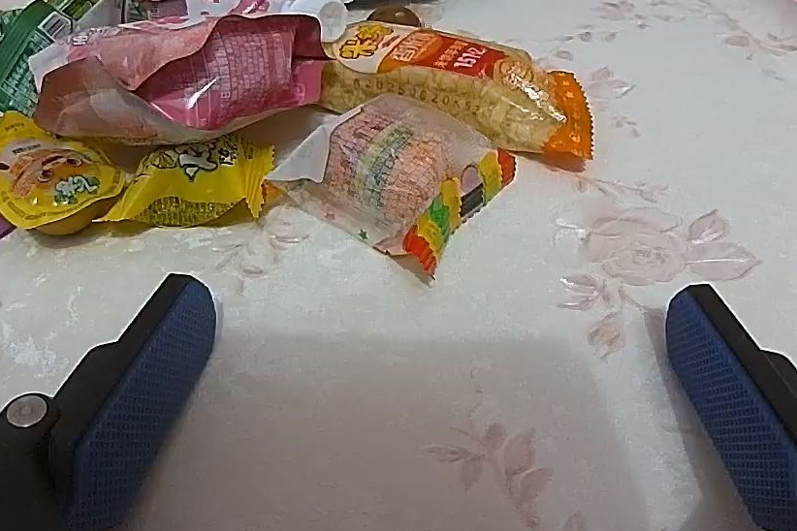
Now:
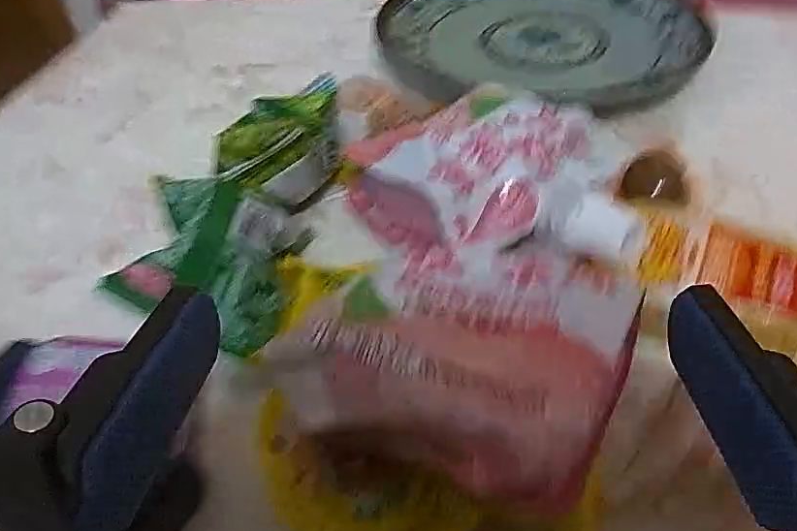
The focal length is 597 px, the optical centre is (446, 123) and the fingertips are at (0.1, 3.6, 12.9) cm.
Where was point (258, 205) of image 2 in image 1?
[64, 18]
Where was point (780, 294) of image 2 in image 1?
[461, 64]
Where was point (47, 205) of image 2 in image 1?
out of view
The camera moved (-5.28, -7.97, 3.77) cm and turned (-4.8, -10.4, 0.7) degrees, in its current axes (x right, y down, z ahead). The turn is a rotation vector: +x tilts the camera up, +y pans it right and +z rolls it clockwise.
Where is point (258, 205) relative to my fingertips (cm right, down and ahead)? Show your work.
In image 1: (64, 18)
Lens distortion: too large to triangulate
Depth: about 17.0 cm
Right of the camera: about -5.6 cm
Down from the camera: about 2.4 cm
From the fingertips = (right, down, depth) - fingertips = (-5.6, 2.4, 17.0) - (0.1, 3.6, 12.9) = (-5.7, -1.2, 4.1) cm
If I closed now, would that point be between the fingertips? no
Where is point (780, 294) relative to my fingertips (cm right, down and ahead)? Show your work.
In image 1: (461, 64)
Lens distortion: too large to triangulate
Depth: about 13.9 cm
Right of the camera: about 9.1 cm
Down from the camera: about 4.6 cm
From the fingertips = (right, down, depth) - fingertips = (9.1, 4.6, 13.9) - (0.1, 3.6, 12.9) = (9.0, 1.0, 1.0) cm
If I closed now, would that point be between the fingertips? no
